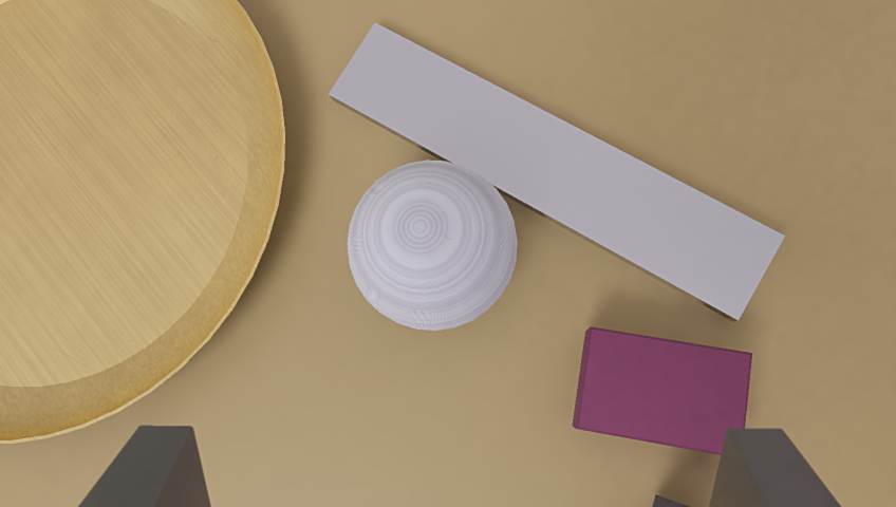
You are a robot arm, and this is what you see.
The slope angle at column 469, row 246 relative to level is 36°.
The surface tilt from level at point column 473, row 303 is 67°.
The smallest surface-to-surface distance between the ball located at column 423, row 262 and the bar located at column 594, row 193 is 1.2 cm.
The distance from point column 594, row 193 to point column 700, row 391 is 7.8 cm.
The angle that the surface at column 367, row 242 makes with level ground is 38°.
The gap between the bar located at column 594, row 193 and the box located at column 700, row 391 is 1.2 cm.
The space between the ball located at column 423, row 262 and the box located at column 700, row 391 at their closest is 3.0 cm.
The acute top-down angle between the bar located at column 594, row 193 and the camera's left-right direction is 31°.
